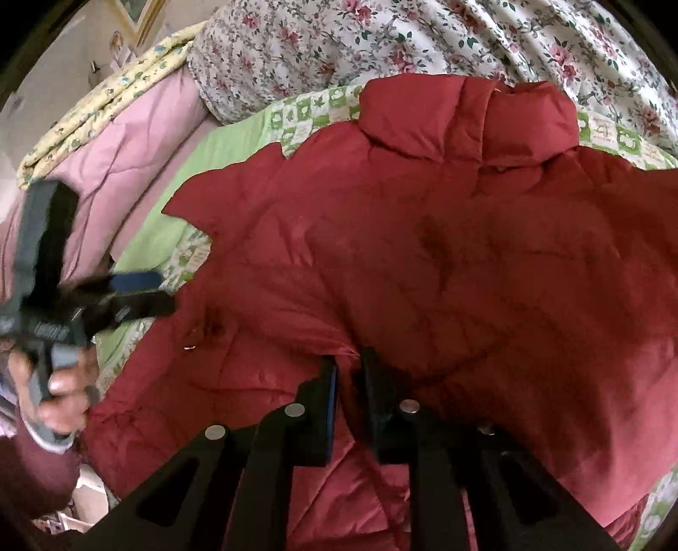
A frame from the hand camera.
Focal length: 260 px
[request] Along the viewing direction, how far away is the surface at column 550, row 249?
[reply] Its depth is about 5.4 inches.
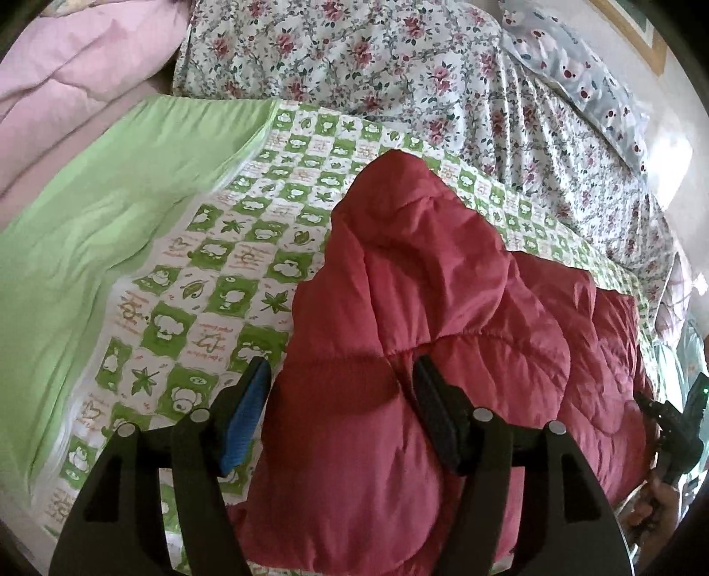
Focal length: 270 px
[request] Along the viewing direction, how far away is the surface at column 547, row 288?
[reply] Its depth is about 8.6 inches.
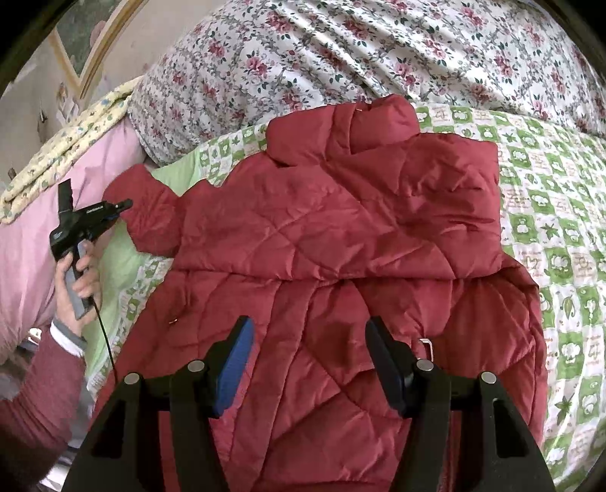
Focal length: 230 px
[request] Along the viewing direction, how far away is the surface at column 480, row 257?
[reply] Its depth is about 6.1 inches.
